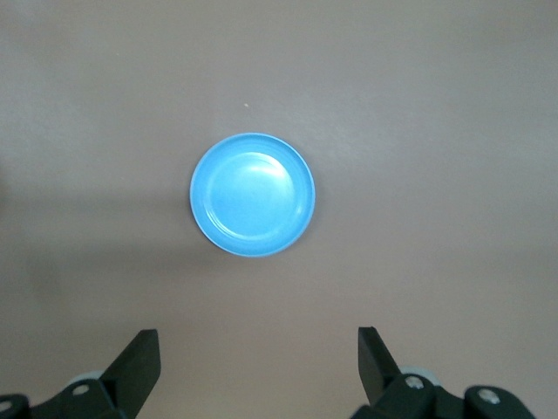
Lining up with the plate at (253, 192) — what's the left/right and up/down move for the gripper in centimeters? Roughly is fine. Answer in a sentence. -> I'd say 3 centimeters left and 4 centimeters up.
How far must you still advance to be level with the plate at (253, 192) in centimeters? Roughly is fine. Tell me briefly. -> Looks like 39 centimeters.
